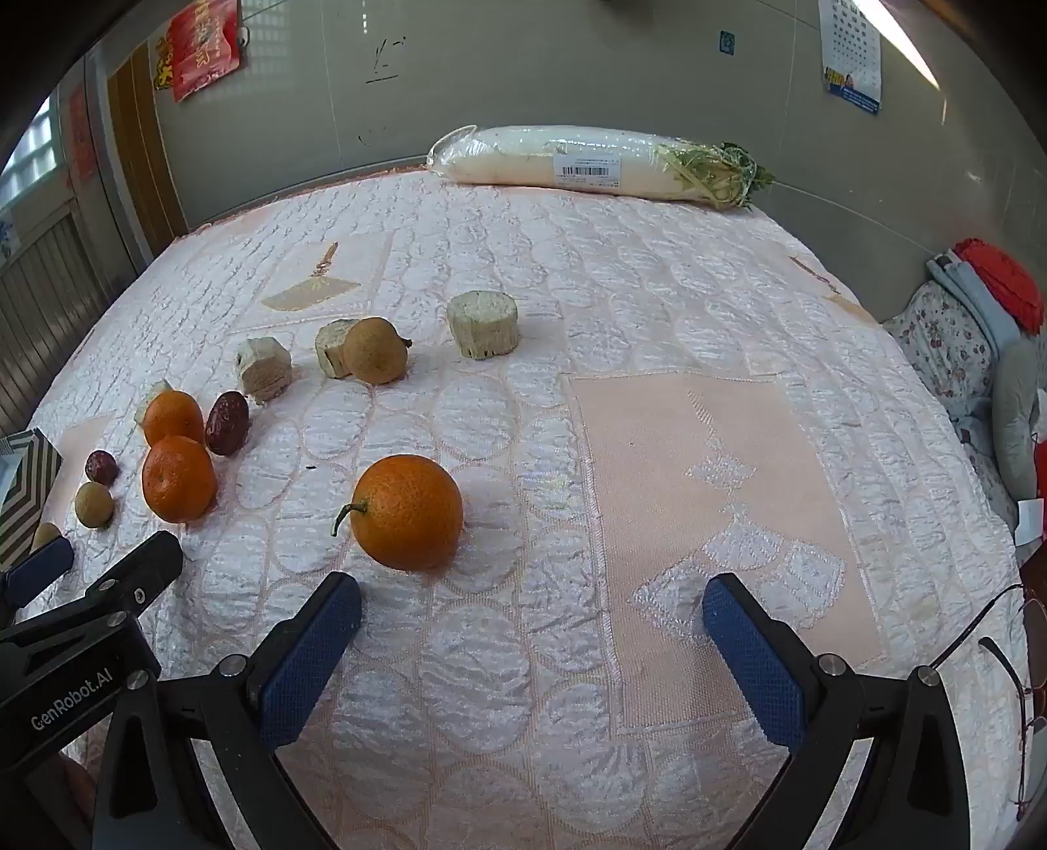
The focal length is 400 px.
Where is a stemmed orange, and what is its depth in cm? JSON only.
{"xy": [408, 512], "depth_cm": 9.6}
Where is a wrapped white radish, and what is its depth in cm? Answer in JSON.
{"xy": [589, 164], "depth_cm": 28.1}
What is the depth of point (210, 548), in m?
0.114
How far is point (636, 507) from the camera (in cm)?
12.5
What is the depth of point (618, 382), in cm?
16.0
